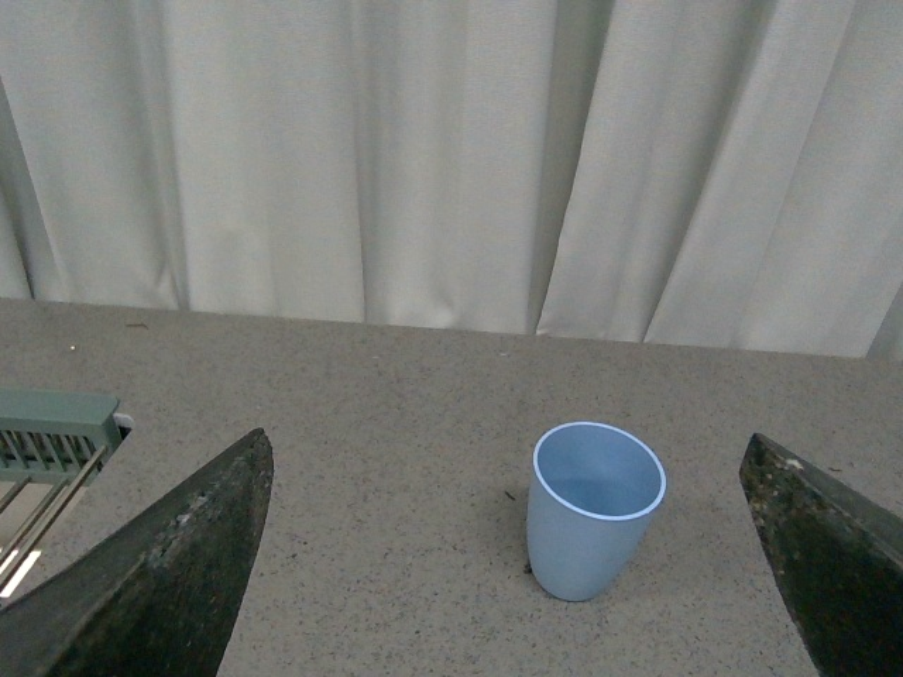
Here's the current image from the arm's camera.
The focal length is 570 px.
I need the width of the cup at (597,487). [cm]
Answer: Roughly 7.2 centimeters.
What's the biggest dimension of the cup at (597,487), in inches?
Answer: Roughly 4.5 inches.
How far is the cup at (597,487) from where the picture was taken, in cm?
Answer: Roughly 39.0 centimeters.
